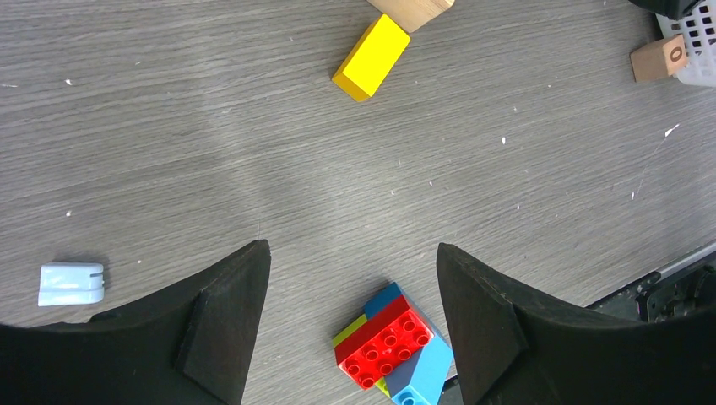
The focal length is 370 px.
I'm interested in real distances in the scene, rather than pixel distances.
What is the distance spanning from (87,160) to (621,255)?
48.0 cm

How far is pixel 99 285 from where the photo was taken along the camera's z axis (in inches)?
8.06

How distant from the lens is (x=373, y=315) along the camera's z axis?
26.1cm

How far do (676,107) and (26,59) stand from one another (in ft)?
1.855

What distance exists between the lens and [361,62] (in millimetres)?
233

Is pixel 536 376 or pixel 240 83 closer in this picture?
pixel 536 376

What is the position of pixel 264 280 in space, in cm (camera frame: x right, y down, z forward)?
(-3.6, 3.0, 14.2)

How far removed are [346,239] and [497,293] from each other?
0.186 meters

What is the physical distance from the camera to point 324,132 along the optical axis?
0.835ft

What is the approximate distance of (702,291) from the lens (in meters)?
0.413

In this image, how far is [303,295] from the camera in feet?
0.855

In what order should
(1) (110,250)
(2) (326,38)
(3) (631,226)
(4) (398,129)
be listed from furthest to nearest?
(3) (631,226) → (4) (398,129) → (2) (326,38) → (1) (110,250)

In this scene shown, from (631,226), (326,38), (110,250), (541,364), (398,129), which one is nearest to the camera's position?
(541,364)

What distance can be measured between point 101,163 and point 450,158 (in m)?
0.239

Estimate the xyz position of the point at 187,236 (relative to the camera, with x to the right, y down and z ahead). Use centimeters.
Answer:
(-10.8, 2.1, 22.8)

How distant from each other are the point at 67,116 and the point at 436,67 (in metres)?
0.243

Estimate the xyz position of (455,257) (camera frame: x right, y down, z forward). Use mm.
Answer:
(33, 18, 121)

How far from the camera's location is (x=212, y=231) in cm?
23.4

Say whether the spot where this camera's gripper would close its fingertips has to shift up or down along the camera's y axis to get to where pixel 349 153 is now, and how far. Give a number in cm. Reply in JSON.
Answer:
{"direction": "up", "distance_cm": 5.4}

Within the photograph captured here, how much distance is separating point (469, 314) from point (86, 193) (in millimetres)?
217

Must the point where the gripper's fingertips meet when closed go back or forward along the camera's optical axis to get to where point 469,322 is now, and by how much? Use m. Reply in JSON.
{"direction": "back", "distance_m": 0.044}

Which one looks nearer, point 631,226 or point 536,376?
point 536,376

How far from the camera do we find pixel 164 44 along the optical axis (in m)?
0.213

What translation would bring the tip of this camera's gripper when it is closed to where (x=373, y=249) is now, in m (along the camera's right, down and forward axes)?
(0.015, 0.017, 0.128)

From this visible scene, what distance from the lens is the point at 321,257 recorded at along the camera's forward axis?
0.263m

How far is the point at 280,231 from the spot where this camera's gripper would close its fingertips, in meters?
0.113

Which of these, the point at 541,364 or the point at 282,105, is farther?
the point at 282,105
